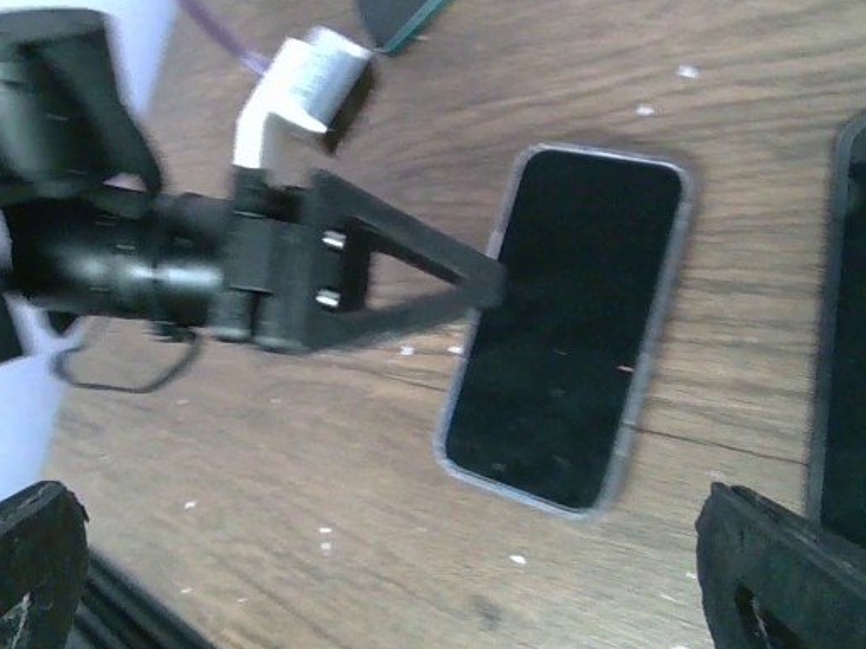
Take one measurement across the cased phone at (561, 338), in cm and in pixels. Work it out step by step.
Actual size ≈ 15.9 cm
Endpoints: (518, 500), (612, 153)
Size in the image = √((612 - 518)² + (500 - 153)²) = 360 px
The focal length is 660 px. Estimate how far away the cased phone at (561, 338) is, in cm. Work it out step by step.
Distance = focal length × actual size / size in the image = 660 × 15.9 / 360 = 29.1 cm
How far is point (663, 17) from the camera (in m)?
0.302
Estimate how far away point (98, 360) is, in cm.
61.9
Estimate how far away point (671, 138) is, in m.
0.283
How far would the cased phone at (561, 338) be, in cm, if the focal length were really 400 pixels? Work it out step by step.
Distance = focal length × actual size / size in the image = 400 × 15.9 / 360 = 17.7 cm
